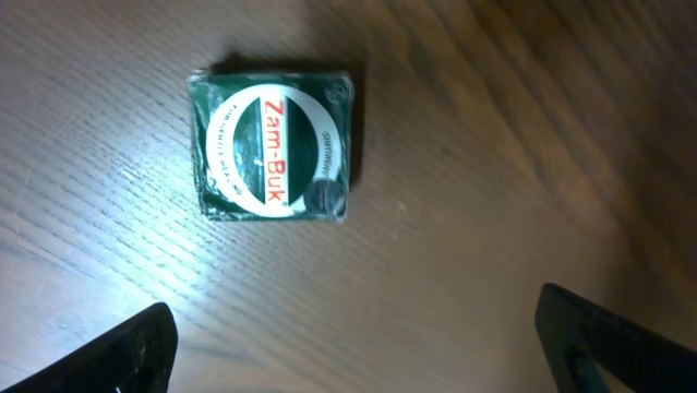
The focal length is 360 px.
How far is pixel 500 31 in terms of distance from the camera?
162mm

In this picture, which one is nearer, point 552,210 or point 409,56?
point 409,56

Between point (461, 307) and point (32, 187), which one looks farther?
point (461, 307)

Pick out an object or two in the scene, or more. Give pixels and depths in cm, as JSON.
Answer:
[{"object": "small green square Zam-Buk packet", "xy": [272, 147], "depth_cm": 14.0}, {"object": "brown wooden table", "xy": [523, 130], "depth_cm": 18.0}]

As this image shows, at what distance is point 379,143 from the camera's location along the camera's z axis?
174mm

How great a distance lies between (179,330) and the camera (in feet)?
0.646

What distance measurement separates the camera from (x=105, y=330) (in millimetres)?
191

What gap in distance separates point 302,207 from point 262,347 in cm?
10.6

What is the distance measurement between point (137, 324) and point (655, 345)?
0.104 meters

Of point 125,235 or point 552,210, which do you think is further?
point 552,210

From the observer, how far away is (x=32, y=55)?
0.143m

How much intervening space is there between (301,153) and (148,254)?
0.103m

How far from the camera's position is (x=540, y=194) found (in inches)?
7.62

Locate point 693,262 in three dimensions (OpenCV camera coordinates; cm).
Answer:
(21.6, 4.1, 22.2)

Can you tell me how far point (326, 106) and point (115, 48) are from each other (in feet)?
0.308

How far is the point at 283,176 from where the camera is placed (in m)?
0.145

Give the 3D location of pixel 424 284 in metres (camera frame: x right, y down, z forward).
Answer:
(0.044, 0.051, 0.205)

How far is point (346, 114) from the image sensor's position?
5.58 inches
